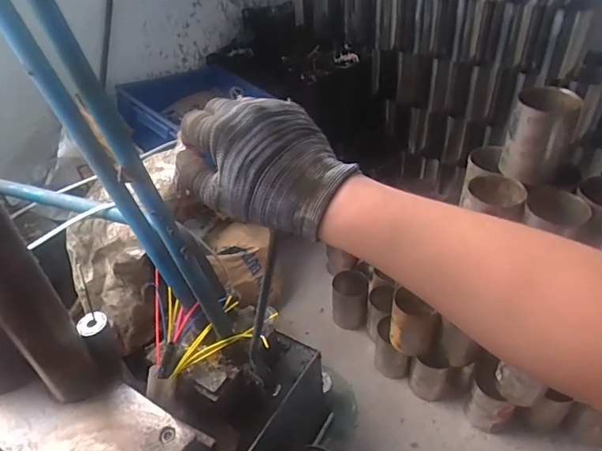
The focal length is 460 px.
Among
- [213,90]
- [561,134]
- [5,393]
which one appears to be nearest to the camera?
[5,393]

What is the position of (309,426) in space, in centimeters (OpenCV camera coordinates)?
(1.7, 41.6, 95.2)

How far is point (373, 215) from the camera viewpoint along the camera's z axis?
1.113 ft

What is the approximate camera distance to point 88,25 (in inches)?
43.21

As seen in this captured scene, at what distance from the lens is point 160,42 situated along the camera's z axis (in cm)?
129.1

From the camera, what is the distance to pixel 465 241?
1.034 ft

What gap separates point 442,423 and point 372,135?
948mm

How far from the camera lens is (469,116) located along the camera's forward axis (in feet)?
4.494

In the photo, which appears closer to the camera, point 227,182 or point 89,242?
point 227,182

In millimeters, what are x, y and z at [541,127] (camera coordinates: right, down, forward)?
(378, -153, 735)

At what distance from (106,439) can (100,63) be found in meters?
0.924

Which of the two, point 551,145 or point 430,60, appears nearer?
point 551,145

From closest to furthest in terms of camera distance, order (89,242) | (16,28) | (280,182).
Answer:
1. (280,182)
2. (16,28)
3. (89,242)

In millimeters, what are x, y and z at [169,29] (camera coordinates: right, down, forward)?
(-370, -553, 1304)

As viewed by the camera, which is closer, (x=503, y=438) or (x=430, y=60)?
(x=503, y=438)

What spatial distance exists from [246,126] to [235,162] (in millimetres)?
28

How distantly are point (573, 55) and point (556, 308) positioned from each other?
3.746ft

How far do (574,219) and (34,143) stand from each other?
1091 millimetres

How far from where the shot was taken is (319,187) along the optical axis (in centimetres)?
33.8

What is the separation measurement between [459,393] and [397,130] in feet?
2.881

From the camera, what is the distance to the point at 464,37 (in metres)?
1.277

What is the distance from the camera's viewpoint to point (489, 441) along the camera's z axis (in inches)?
37.71

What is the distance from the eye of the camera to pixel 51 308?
0.522 meters
